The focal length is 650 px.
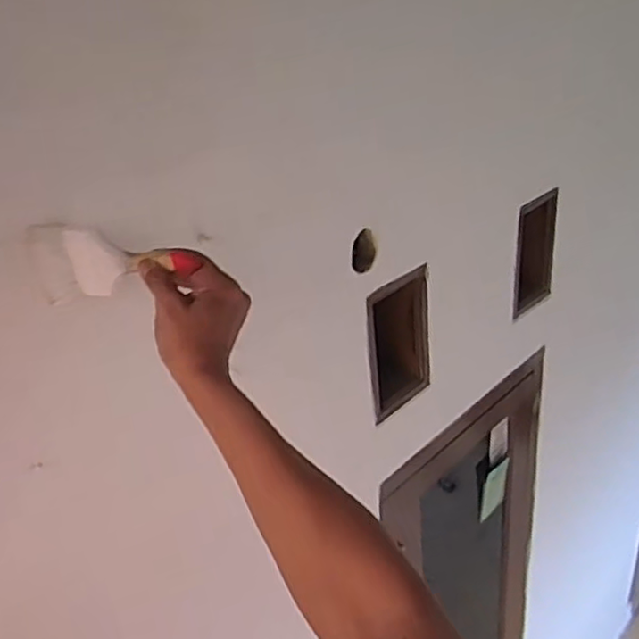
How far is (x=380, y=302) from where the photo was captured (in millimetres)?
994

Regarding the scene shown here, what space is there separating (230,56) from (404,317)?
47.5cm

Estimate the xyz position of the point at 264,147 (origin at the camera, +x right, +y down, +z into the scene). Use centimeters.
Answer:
(-7.2, -22.6, 85.7)

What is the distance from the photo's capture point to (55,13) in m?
0.664

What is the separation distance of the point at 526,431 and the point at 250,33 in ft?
3.589

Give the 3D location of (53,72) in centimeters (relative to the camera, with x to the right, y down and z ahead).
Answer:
(-28.1, -26.1, 68.8)

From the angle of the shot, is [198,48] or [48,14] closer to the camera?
[48,14]

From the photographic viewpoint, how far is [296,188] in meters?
0.897

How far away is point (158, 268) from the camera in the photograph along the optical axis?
562mm

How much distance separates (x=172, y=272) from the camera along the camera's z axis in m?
0.563

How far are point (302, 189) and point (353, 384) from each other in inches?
12.43

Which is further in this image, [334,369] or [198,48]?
[334,369]

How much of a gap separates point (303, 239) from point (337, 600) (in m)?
0.589

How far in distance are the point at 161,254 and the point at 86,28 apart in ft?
0.967

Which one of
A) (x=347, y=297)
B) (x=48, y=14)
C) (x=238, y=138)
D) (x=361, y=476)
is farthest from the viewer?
(x=361, y=476)

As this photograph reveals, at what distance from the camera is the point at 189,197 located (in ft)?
2.659

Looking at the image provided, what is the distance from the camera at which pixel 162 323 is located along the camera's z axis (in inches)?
21.09

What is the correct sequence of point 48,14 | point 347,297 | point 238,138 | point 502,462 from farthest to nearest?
point 502,462
point 347,297
point 238,138
point 48,14

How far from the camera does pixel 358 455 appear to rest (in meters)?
1.067

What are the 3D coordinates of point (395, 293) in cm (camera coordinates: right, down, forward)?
(11.8, -4.1, 100.7)

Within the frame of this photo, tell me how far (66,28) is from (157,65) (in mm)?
103

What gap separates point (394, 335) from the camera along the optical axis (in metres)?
1.036
